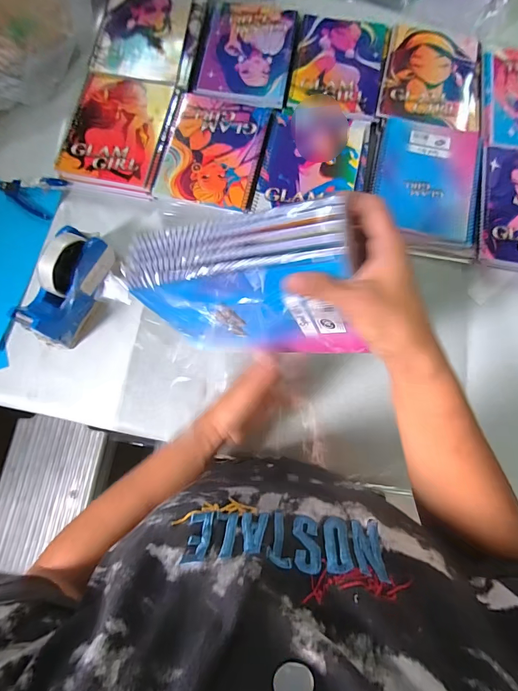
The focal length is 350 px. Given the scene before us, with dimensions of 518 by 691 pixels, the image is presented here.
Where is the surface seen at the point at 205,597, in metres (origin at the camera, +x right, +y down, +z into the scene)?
(-0.029, 0.138, 0.194)

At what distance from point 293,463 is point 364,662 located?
20.9cm

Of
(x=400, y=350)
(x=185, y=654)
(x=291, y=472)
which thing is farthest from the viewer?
(x=291, y=472)

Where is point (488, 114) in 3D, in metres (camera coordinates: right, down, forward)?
(0.380, -0.384, 0.581)

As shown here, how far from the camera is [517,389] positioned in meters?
0.517

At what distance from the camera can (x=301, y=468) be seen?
1.197 ft

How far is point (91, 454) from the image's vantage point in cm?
89.3

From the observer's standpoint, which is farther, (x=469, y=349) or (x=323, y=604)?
(x=469, y=349)

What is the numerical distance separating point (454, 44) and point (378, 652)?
85.1cm

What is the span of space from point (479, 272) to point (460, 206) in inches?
4.22

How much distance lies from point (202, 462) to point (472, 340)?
425 mm

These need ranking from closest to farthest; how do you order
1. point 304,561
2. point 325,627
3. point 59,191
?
point 325,627
point 304,561
point 59,191

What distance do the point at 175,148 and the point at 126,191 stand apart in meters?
0.106

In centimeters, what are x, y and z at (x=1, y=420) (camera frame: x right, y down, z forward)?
(-84.4, 24.3, 113.9)

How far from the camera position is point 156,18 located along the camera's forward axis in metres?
0.614

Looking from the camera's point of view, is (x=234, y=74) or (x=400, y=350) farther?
(x=234, y=74)

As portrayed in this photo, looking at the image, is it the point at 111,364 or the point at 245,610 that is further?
the point at 111,364

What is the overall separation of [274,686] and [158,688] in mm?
51

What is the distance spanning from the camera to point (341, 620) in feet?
0.614

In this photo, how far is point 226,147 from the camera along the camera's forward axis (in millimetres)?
563

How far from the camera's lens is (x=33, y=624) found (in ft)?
0.746

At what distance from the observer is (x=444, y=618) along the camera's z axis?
0.631 ft

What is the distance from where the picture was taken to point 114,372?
1.690ft
